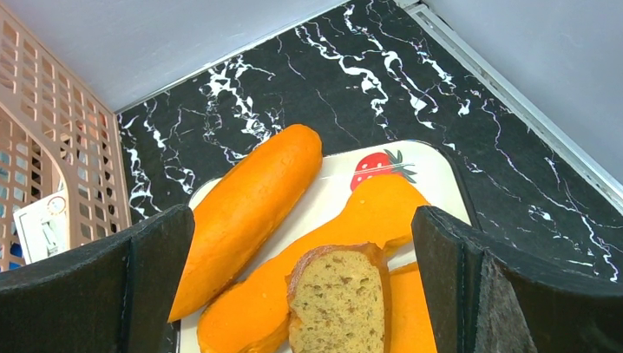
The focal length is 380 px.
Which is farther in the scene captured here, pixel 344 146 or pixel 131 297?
pixel 344 146

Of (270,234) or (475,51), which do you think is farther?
(475,51)

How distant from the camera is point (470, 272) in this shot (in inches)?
3.72

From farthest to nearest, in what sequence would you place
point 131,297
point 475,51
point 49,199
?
point 475,51, point 49,199, point 131,297

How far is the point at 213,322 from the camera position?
29.8 centimetres

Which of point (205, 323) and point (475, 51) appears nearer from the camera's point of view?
point (205, 323)

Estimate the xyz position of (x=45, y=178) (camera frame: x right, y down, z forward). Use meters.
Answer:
(-0.290, 0.002, 0.415)

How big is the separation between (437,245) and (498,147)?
0.284 metres

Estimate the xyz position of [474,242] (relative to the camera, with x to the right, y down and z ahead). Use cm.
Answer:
(4.4, 1.8, 10.0)

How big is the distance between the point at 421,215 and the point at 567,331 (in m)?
0.079

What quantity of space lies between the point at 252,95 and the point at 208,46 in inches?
3.92

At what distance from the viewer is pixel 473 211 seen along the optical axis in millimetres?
322

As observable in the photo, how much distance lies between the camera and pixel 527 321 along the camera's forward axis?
7.0cm

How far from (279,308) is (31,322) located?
234 mm

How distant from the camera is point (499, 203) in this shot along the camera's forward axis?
333mm

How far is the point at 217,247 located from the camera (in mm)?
304

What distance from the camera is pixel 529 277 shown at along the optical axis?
73 mm

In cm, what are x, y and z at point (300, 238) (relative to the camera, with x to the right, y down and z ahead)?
(-0.9, 5.2, 31.7)

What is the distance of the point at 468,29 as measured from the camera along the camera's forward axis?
0.457 m

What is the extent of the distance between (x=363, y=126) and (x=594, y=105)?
0.220m

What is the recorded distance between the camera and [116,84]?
0.463m

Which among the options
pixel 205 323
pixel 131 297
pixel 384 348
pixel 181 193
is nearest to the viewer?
pixel 131 297

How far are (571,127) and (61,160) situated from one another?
482mm
